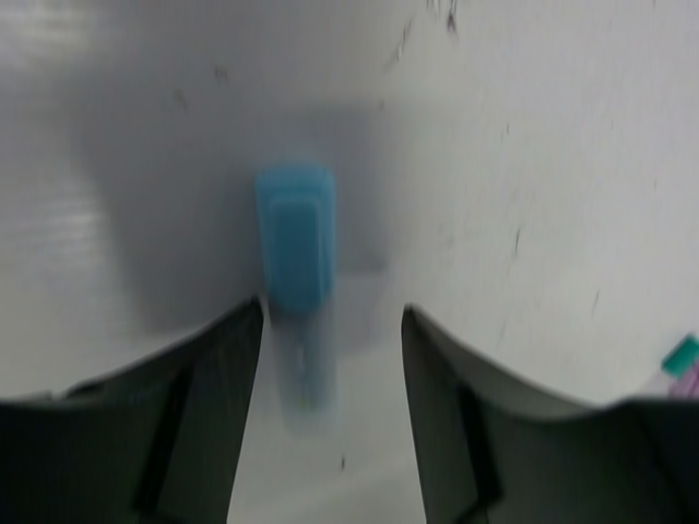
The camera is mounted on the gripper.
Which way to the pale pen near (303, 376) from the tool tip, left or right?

left

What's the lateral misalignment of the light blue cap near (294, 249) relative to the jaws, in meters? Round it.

left by 0.01

